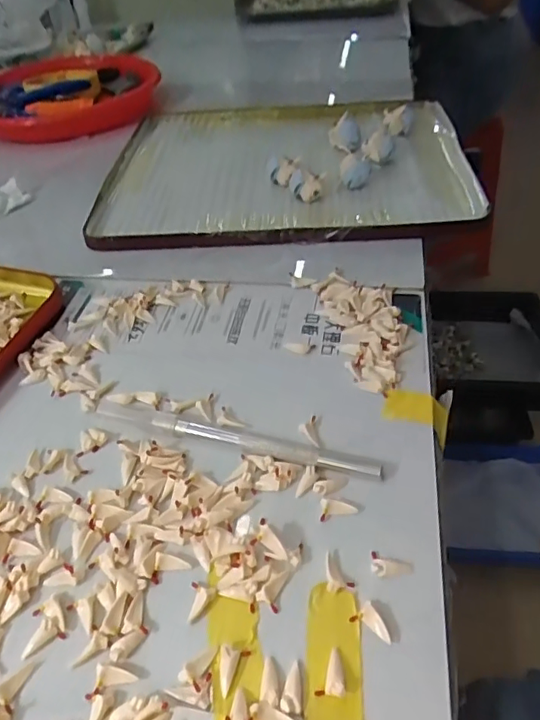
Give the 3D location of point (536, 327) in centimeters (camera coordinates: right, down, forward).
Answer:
(62.6, -7.5, 126.0)

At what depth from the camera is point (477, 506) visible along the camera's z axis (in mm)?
1069

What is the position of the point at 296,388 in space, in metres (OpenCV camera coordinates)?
(0.014, 0.015, 0.291)

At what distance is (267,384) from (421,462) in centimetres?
9.2

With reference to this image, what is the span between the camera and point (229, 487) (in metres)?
0.249

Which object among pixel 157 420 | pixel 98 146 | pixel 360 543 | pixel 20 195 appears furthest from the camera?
pixel 98 146

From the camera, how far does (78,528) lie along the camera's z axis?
0.238m

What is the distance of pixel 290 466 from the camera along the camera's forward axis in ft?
0.834

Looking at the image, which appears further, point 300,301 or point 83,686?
point 300,301

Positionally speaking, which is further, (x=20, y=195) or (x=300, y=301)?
(x=20, y=195)

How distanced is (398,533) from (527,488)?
97.5 cm

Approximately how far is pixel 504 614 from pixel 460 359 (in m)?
0.526

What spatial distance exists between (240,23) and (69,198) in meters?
0.613

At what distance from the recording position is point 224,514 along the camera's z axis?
0.236 metres

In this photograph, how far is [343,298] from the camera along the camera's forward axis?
33.4cm

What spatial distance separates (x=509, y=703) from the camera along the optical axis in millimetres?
370

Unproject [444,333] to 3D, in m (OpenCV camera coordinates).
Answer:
(0.410, -0.061, 1.260)

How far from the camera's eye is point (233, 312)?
1.121 feet

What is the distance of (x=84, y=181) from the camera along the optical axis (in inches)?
18.78

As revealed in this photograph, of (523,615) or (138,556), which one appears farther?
(523,615)

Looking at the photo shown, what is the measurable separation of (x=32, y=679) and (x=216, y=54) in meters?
0.962

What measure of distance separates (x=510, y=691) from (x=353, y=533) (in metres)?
0.261

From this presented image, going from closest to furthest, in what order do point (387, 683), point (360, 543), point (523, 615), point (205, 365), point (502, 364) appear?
point (387, 683), point (360, 543), point (205, 365), point (523, 615), point (502, 364)
